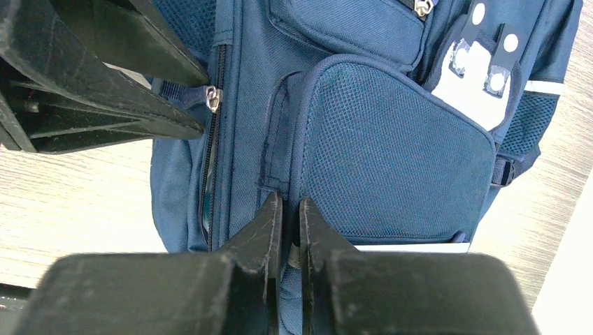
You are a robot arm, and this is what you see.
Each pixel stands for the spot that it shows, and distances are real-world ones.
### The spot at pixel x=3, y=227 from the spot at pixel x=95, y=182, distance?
85 mm.

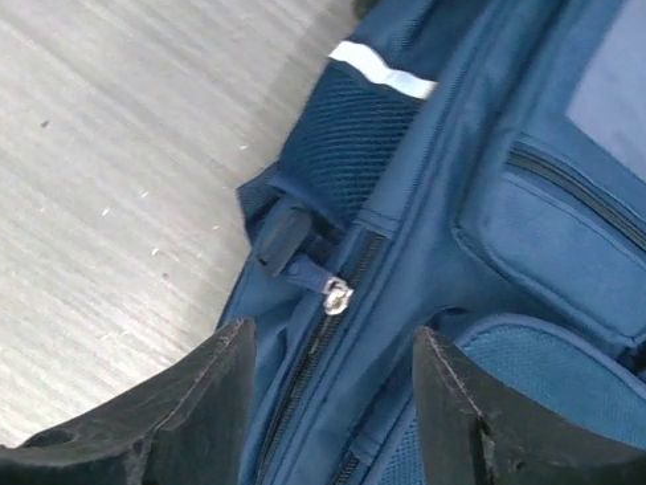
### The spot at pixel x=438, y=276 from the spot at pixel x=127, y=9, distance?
232 mm.

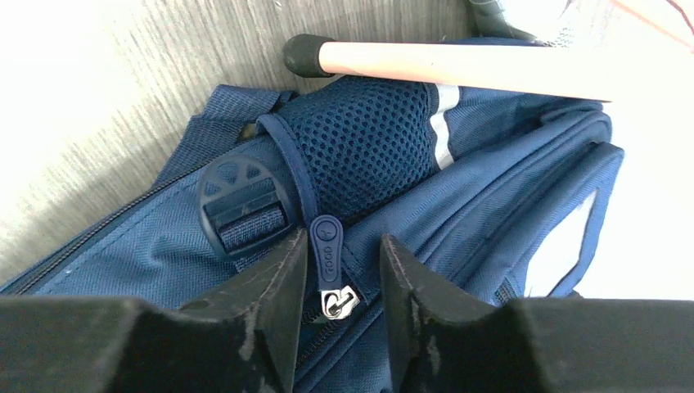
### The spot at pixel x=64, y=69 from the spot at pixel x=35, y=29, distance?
15 mm.

